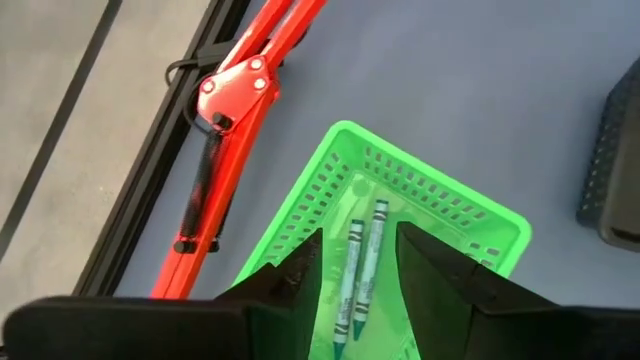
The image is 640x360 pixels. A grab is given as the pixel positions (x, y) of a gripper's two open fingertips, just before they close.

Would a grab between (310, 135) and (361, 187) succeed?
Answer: Yes

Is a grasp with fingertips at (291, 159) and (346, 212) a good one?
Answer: Yes

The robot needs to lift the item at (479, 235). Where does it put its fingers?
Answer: [[381, 192], [411, 144]]

